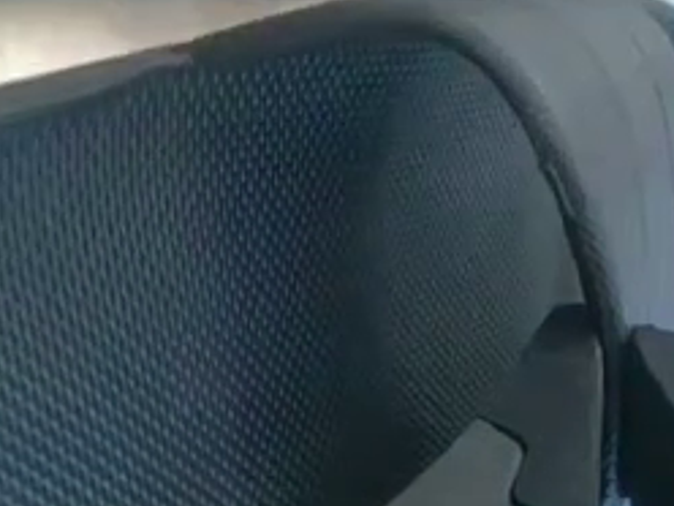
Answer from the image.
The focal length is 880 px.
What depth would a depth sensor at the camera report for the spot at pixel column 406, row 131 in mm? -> 149
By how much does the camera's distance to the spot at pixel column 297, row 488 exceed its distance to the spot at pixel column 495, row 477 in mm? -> 78
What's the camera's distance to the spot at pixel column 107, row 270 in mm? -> 139
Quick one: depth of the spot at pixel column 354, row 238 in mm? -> 150
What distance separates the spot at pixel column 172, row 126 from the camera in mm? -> 141
